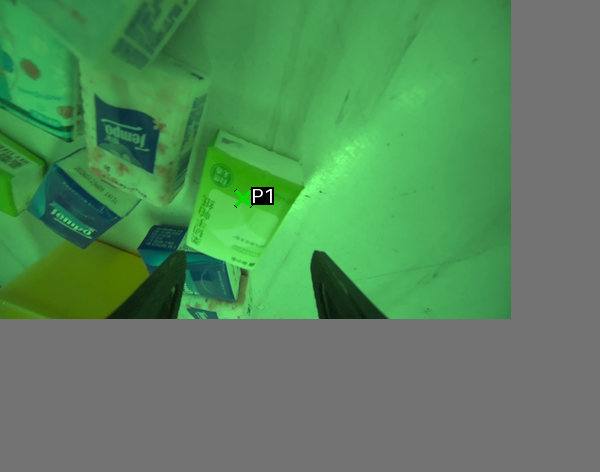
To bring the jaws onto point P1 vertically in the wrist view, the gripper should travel 3 cm up.
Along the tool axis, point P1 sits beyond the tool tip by 1 cm.
